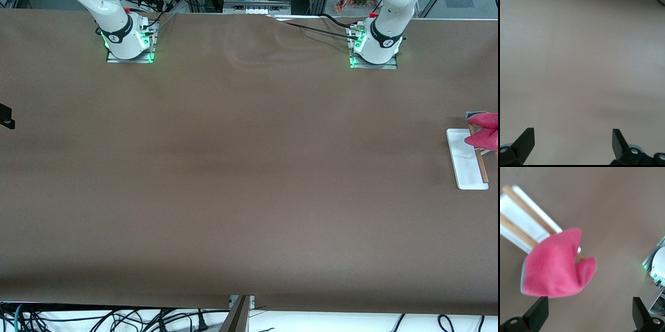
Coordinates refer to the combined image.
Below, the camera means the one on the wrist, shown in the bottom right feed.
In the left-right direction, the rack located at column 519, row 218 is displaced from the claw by 18.6 cm left.
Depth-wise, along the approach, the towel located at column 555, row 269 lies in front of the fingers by 9.3 cm.
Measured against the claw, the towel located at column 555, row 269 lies left.
